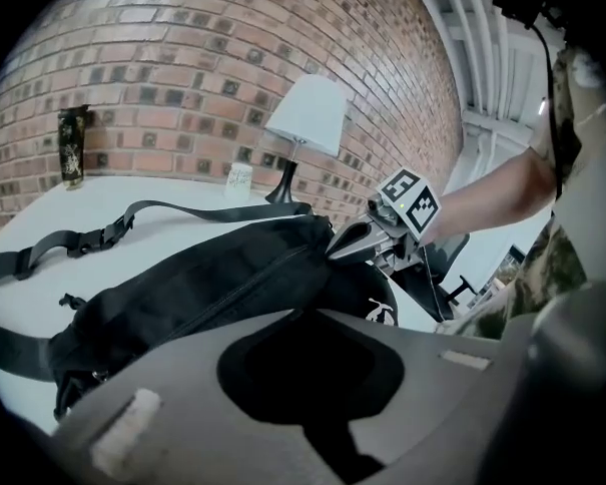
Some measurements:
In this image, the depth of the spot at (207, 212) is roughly 9.4 inches.
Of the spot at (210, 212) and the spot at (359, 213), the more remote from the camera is the spot at (359, 213).
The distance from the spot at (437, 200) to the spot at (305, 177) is 19.7 inches.
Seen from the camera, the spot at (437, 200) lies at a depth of 6.7 inches.
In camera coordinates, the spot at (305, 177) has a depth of 23.1 inches.
